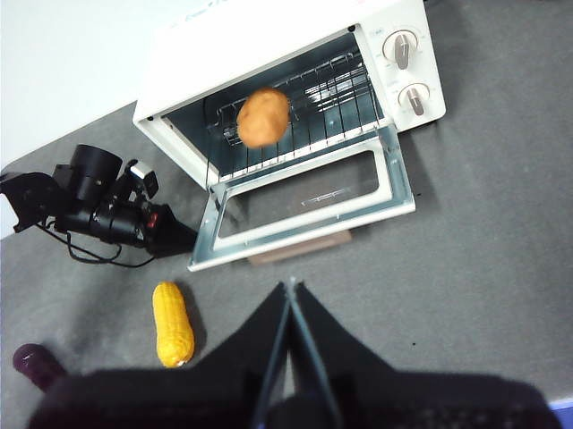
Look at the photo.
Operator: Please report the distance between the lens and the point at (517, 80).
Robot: About 53.5 centimeters.
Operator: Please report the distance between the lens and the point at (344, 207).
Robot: About 48.1 centimeters.
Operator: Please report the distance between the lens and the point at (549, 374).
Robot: About 35.9 centimeters.
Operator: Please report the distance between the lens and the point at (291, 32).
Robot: About 44.6 centimeters.
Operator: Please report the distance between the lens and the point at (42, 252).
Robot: About 78.6 centimeters.
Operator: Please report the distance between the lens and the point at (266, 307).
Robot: About 10.8 centimeters.
